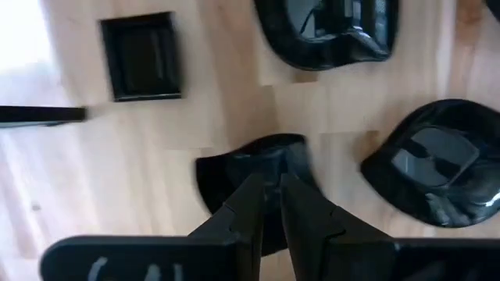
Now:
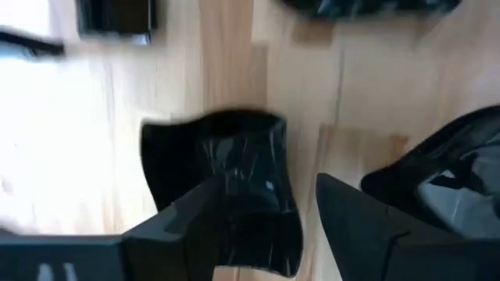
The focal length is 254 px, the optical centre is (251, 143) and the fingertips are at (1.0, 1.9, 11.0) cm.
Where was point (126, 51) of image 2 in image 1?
[152, 104]
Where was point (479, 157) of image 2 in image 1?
[421, 136]
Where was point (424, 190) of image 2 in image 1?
[395, 162]
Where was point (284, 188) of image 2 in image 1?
[311, 182]
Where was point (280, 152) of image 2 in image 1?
[305, 159]
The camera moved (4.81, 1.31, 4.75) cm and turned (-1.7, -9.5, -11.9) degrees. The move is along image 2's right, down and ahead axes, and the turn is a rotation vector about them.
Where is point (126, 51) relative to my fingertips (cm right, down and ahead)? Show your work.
In image 1: (152, 104)
Lens distortion: small
Without the rotation = (152, 104) rotated by (1.7, 9.5, 11.9) degrees = (208, 84)
Disparity in x = 208 - 126 = 82 px
Pixels from centre = 208 - 251 = -43 px
Depth = (focal length * move right - pixels from centre * move ahead) / disparity = (254 * 4.81 - (-43) * 4.75) / 82 = (1221.74 - (-204.25)) / 82 = 1425.99 / 82 = 17.4 cm
Right of the camera = (x - centre x) * depth / focal length = (126 - 251) * 17.4 / 254 = -8.6 cm
Down from the camera = (y - centre y) * depth / focal length = (51 - 143) * 17.4 / 254 = -6.3 cm
From the fingertips = (right, down, depth) - fingertips = (-8.6, -6.3, 17.4) - (1.0, 1.9, 11.0) = (-9.6, -8.2, 6.4) cm
Is that point where the fingertips would close? no
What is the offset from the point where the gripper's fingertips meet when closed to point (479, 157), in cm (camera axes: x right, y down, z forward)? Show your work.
In image 1: (421, 136)
Lens distortion: small, but the point shifts too little to triangulate reliably
Estimated depth ≈ 10.6 cm
Right of the camera = (x - centre x) * depth / focal length = (479 - 251) * 10.6 / 254 = 9.5 cm
Down from the camera = (y - centre y) * depth / focal length = (157 - 143) * 10.6 / 254 = 0.6 cm
From the fingertips = (right, down, depth) - fingertips = (9.5, 0.6, 10.6) - (1.0, 1.9, 11.0) = (8.5, -1.3, -0.4) cm
Is that point where the fingertips would close? no
